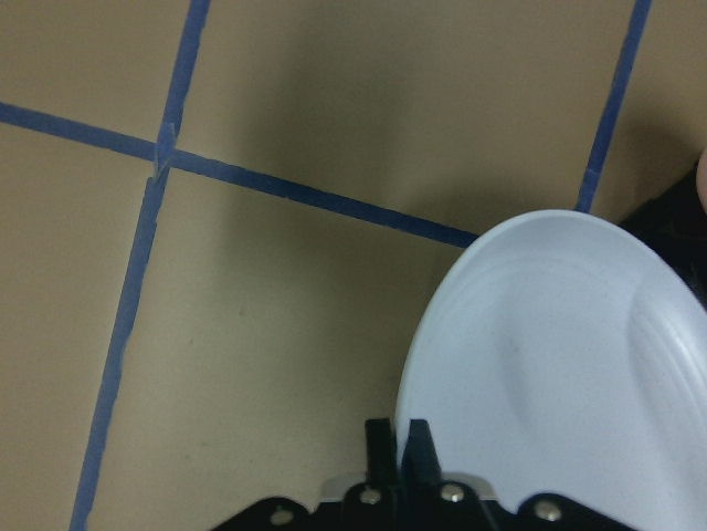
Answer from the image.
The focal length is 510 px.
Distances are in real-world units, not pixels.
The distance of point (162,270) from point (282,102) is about 4 inches.
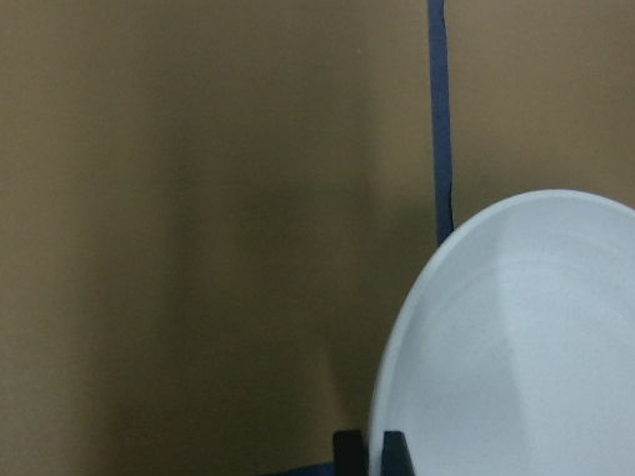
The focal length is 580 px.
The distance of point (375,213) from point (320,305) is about 2 inches.
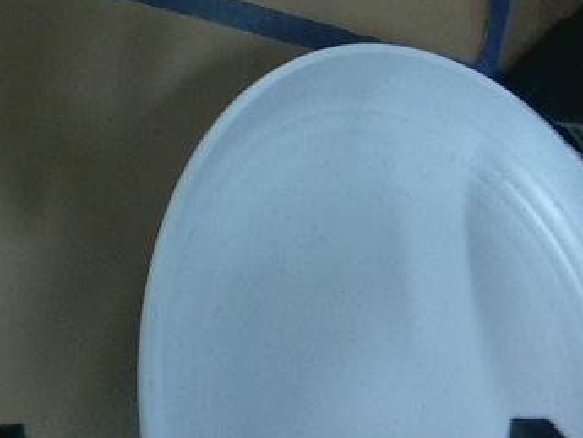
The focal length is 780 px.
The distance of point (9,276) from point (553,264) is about 7 inches.
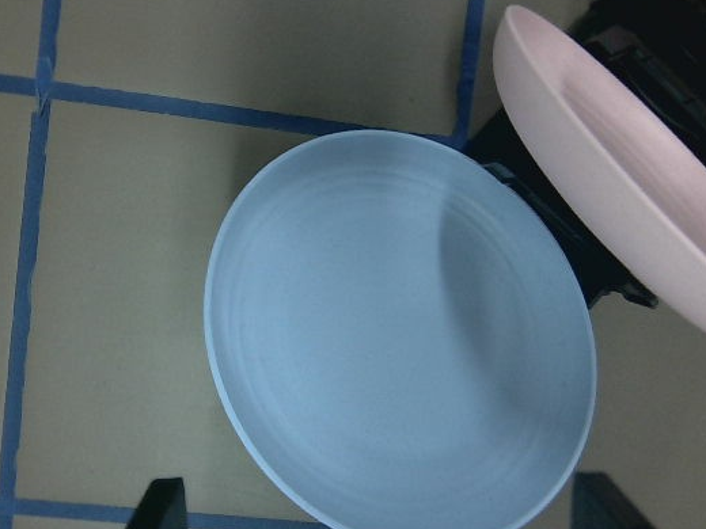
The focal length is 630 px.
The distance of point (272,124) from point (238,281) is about 4 inches.
